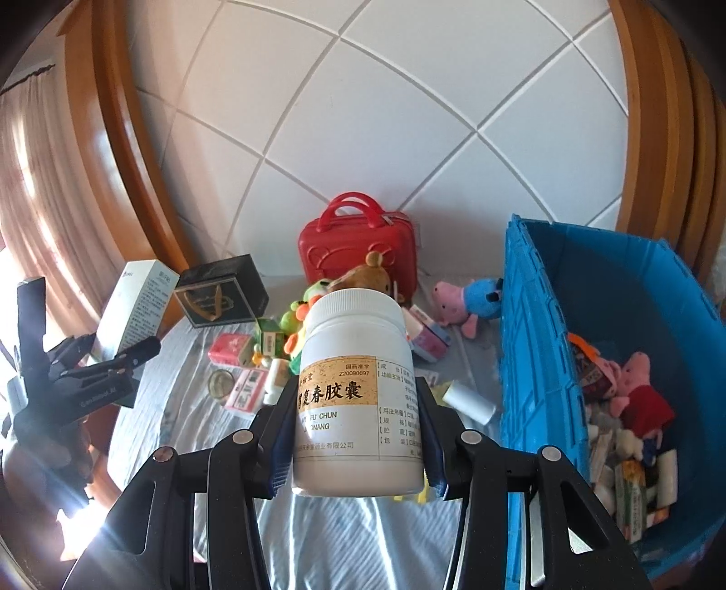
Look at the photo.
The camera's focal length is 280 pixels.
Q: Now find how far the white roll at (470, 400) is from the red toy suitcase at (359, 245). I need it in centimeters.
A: 40.7
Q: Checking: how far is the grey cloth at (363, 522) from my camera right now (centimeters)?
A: 36.8
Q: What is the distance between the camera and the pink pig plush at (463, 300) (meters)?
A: 0.605
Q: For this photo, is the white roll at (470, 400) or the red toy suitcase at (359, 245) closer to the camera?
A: white roll
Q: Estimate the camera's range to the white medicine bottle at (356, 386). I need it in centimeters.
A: 9.2
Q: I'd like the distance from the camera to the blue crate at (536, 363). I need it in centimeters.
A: 25.5
